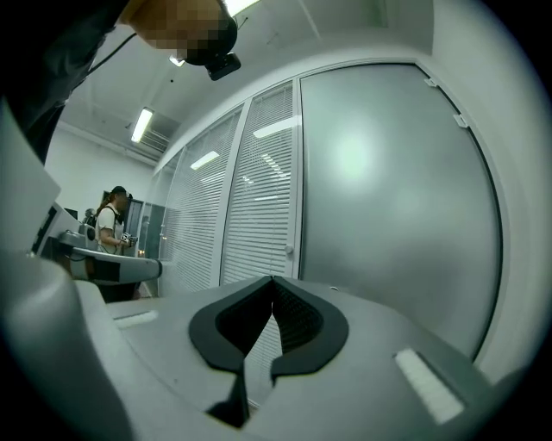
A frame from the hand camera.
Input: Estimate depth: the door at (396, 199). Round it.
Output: Around 13 inches.
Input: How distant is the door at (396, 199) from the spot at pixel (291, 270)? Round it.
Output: Around 17 inches.
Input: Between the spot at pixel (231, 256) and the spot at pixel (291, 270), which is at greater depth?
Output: The spot at pixel (231, 256).
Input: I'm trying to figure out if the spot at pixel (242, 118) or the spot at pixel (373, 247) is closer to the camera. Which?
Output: The spot at pixel (373, 247).
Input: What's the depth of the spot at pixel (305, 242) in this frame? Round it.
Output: Around 18 inches.
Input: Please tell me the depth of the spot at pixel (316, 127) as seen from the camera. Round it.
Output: Around 20 inches.
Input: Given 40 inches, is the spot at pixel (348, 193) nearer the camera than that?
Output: Yes.
